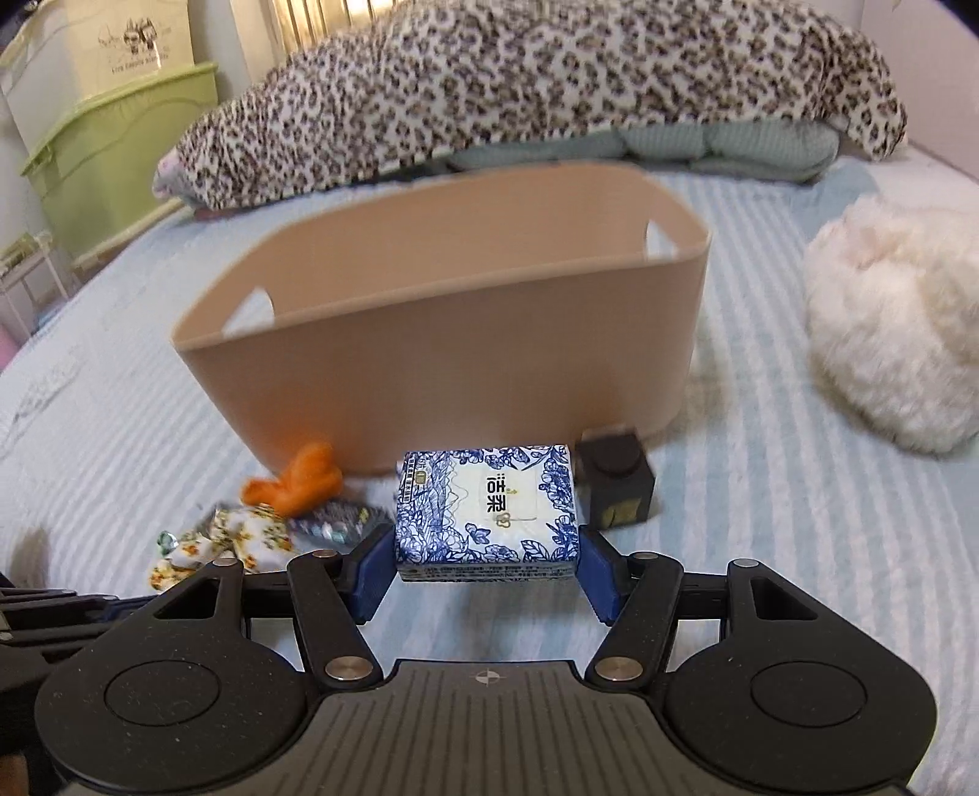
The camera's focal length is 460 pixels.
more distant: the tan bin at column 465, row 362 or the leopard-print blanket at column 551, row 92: The leopard-print blanket
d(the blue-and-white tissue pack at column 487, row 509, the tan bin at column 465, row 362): 0.087 m
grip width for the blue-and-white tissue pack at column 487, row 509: 0.050 m
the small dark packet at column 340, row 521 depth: 0.216 m
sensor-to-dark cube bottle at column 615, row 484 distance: 0.197 m
